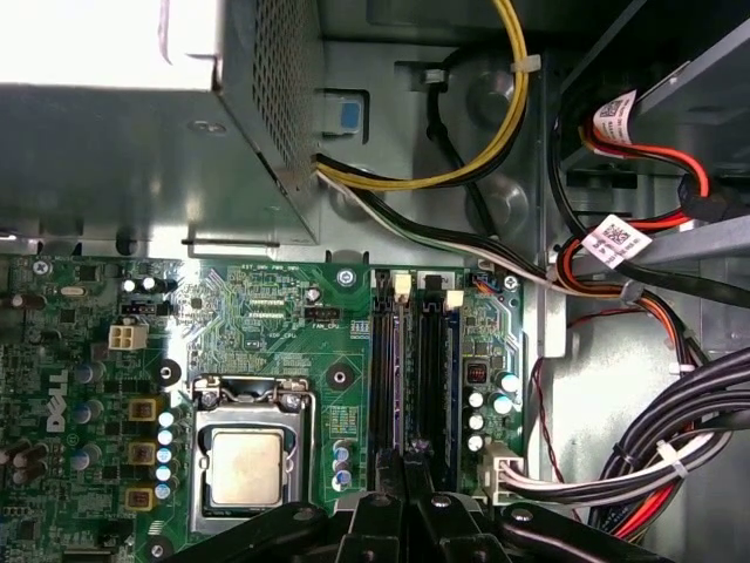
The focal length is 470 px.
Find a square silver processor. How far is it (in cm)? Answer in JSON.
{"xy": [246, 472], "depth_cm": 19.5}
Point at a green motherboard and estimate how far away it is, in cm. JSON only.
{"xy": [157, 375], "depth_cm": 20.2}
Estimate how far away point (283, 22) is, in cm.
11.2
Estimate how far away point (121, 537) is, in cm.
19.7
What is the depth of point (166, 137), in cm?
8.4
